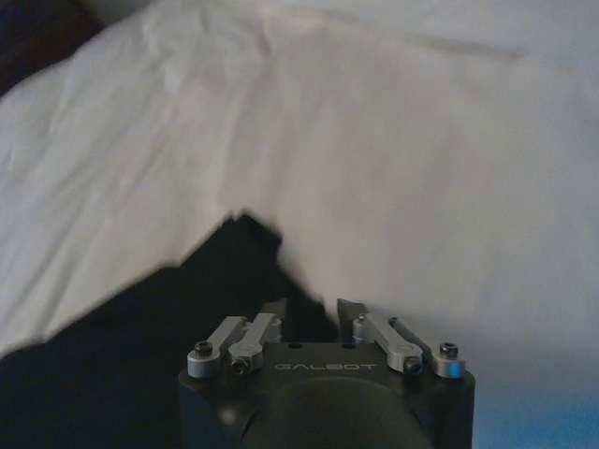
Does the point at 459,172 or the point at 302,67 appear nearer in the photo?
the point at 459,172

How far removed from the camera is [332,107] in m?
0.38

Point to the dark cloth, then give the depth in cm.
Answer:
(141,346), 27.5 cm

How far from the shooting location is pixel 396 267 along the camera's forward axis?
24.5cm

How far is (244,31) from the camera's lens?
67.0 cm

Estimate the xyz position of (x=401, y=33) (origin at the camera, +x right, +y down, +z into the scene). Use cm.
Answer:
(11.5, -21.0, 39.3)

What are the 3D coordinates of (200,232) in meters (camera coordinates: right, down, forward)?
(-0.093, 0.005, 0.362)

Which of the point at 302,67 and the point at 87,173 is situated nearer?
the point at 302,67

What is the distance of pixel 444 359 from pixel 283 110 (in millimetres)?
347

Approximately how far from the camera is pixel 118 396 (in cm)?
25.5

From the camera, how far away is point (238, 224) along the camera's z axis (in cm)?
33.3

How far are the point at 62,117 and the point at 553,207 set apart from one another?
935mm

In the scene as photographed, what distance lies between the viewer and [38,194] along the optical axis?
0.57 meters

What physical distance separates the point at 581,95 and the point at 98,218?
0.49 metres

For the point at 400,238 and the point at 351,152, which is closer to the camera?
the point at 400,238

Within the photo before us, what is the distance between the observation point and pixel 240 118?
437mm

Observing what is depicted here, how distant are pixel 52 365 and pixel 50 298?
0.434 ft

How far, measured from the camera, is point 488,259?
0.22 m
